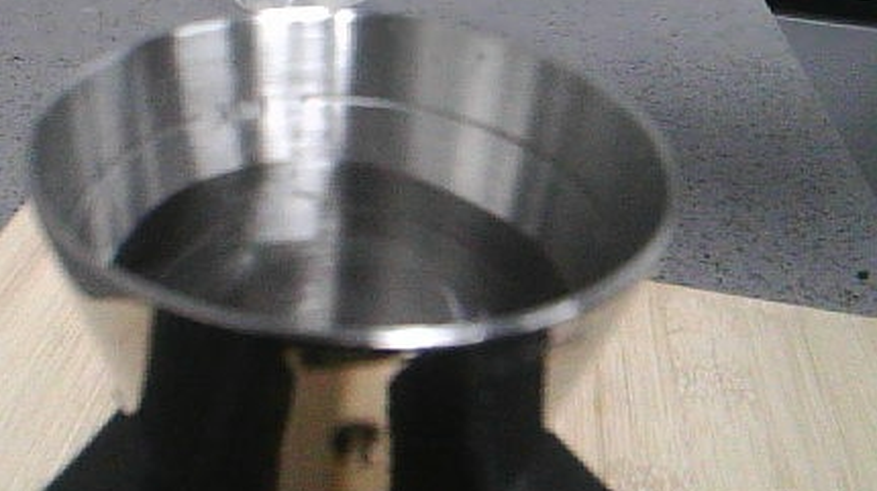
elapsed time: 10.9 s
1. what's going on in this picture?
a shiny, empty-looking round metal container is seen up close on a light wooden board, with a speckled grey surface behind it.
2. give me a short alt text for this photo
shiny metal container on a wooden board
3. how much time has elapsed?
10.9 s
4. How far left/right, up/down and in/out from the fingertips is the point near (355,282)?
right: 0.1 inches, up: 0.9 inches, back: 0.5 inches
